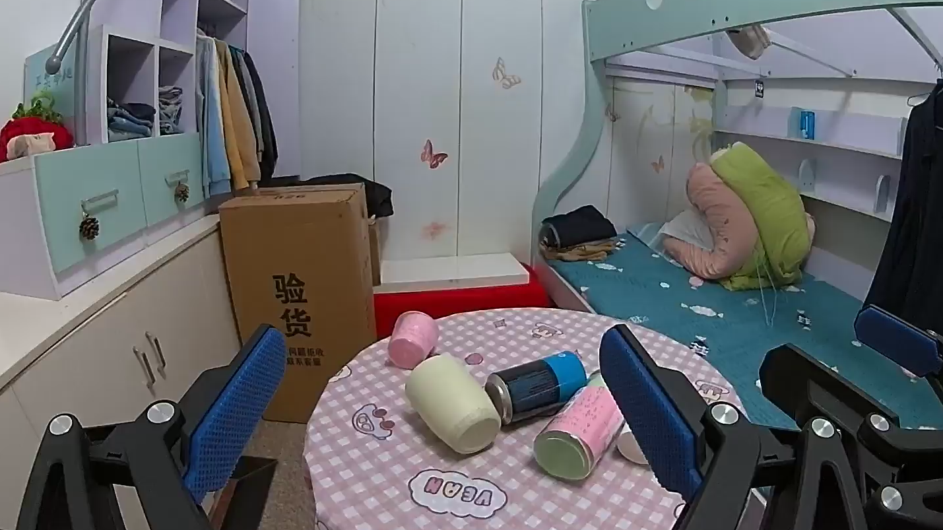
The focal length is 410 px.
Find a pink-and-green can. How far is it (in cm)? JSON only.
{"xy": [578, 422], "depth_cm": 34.2}
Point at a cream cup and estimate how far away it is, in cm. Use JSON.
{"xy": [452, 400], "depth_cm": 38.8}
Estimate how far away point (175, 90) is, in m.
1.095
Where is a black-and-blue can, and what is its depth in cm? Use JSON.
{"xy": [537, 383], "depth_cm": 42.7}
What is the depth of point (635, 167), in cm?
198.5
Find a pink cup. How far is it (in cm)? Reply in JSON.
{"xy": [413, 339], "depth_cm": 55.2}
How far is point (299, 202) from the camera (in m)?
1.147
